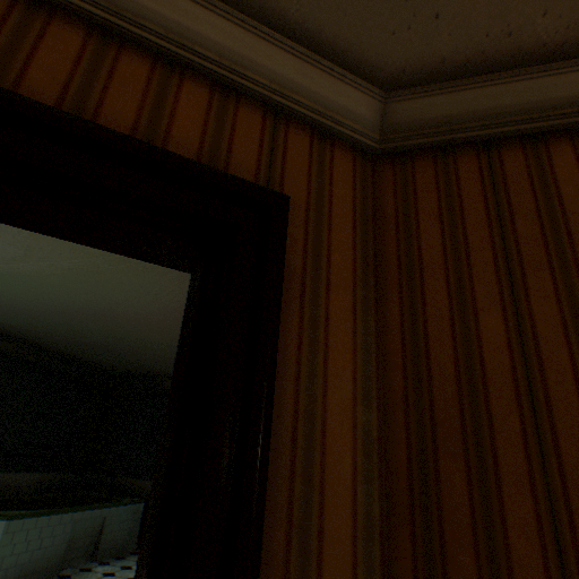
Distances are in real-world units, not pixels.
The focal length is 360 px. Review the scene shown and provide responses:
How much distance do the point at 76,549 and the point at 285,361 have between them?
20.5 ft

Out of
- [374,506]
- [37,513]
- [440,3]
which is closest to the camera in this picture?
[374,506]

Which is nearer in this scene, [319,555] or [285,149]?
[319,555]

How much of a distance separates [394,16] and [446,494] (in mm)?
1602

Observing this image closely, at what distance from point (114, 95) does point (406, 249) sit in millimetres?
1116

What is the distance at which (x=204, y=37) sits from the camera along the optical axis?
135 centimetres

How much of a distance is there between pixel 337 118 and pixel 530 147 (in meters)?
0.75

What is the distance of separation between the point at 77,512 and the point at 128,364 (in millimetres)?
2544

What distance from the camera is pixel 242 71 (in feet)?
4.57

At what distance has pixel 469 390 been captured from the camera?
114cm

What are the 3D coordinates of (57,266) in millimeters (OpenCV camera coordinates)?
(-2147, -203, 3248)

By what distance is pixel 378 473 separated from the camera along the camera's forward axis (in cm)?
107

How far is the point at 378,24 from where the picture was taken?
1416mm

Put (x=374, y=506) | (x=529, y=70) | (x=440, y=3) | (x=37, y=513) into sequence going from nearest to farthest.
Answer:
(x=374, y=506)
(x=440, y=3)
(x=529, y=70)
(x=37, y=513)

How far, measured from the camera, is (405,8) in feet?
4.49

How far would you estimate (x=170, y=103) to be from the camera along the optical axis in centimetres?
124

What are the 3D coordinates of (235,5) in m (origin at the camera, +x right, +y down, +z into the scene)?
(-0.20, -1.01, 1.37)

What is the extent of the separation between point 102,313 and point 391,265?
3958mm

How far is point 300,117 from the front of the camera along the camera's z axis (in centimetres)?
149

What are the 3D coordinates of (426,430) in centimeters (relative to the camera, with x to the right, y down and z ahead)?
(42, 44, 111)

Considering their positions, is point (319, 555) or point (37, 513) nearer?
point (319, 555)

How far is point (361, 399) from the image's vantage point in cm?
114

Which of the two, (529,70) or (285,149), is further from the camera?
(529,70)
